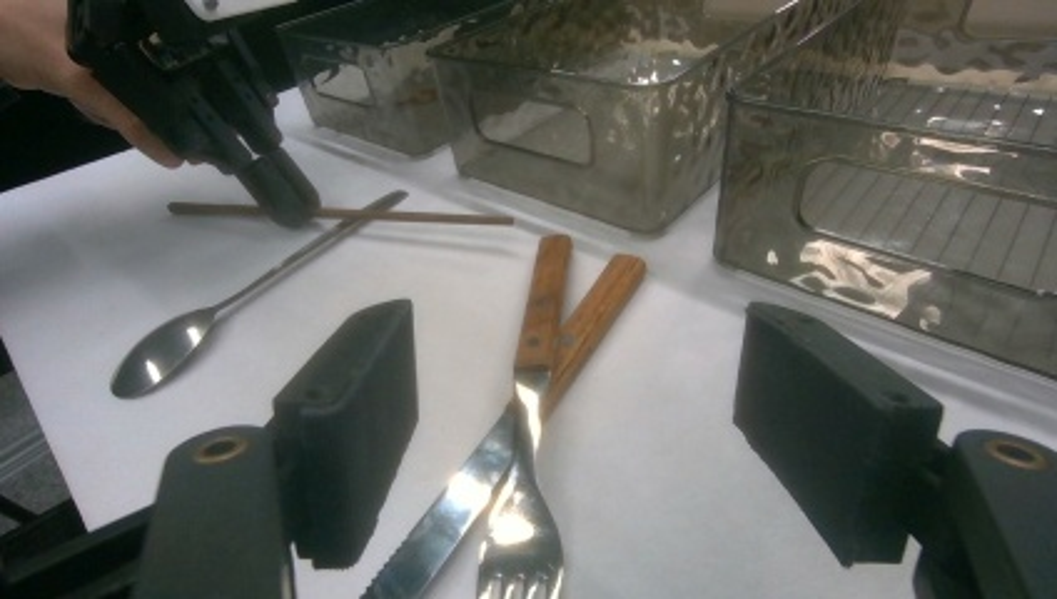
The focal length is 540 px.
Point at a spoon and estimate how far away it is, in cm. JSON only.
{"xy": [160, 355], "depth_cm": 24.4}
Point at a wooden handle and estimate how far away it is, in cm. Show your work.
Position in the image: (592, 318)
Endpoints: (566, 320), (599, 343)
Size in the image = √((599 - 566)² + (343 - 320)²) = 40 px
Actual size ≈ 1.6 cm
Distance = focal length × actual size / size in the image = 540 × 1.6 / 40 = 21.6 cm
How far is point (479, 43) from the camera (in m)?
0.334
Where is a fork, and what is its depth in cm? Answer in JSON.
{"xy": [522, 560], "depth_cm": 15.6}
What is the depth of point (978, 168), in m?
0.160
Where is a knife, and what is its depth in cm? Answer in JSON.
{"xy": [412, 567], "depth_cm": 15.3}
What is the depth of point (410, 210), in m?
0.325
